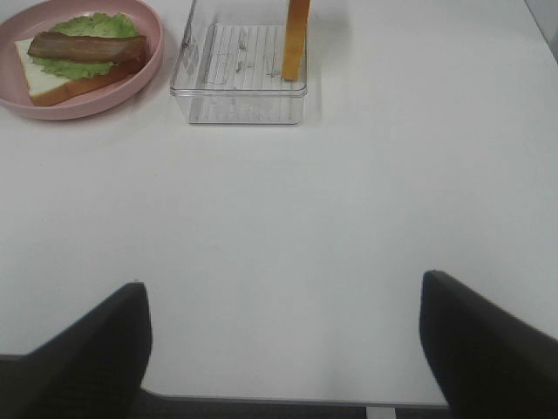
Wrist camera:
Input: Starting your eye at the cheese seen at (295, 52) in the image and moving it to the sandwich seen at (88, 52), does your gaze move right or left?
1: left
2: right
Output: 1
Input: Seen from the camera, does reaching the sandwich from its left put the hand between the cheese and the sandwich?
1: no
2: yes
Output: 1
